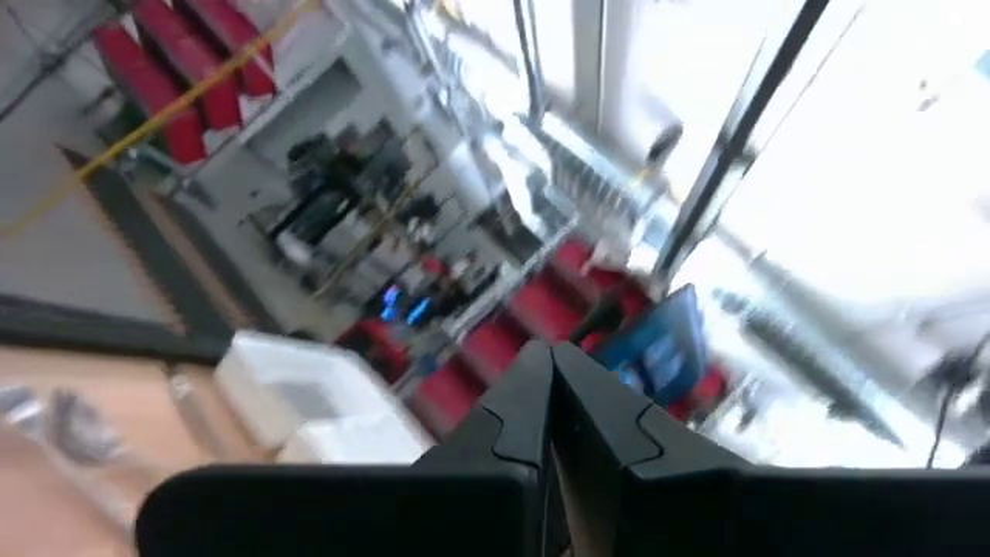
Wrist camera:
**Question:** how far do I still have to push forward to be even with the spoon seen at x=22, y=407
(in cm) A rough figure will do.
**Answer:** 17 centimeters.

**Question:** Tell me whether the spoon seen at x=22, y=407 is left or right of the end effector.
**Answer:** Left.

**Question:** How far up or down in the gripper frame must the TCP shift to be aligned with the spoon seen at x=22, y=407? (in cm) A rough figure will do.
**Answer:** Down: 13 centimeters.

